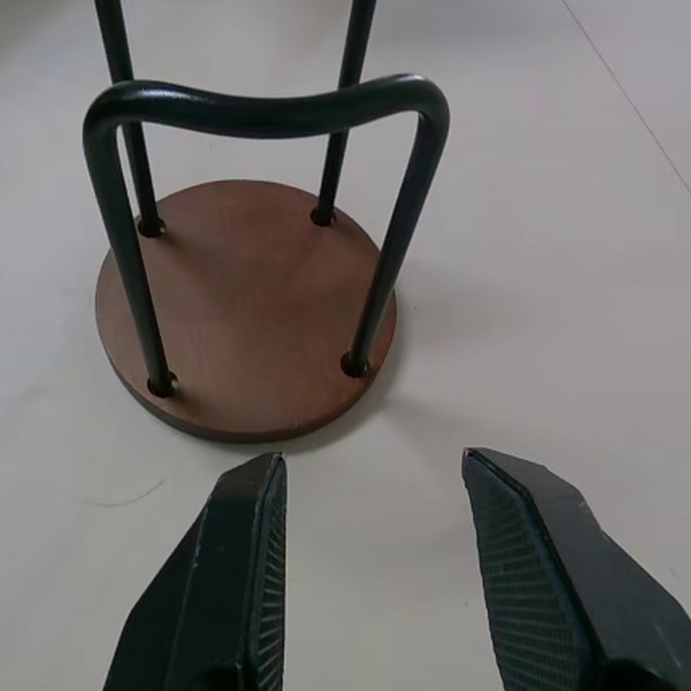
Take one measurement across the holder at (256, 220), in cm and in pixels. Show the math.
Actual span ~ 6.6 cm
Endpoints: (104, 220), (417, 220)
Apparent span = 417 - 104 = 313 px
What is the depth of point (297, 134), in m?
0.10
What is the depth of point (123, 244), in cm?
13.3
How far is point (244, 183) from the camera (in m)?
0.24
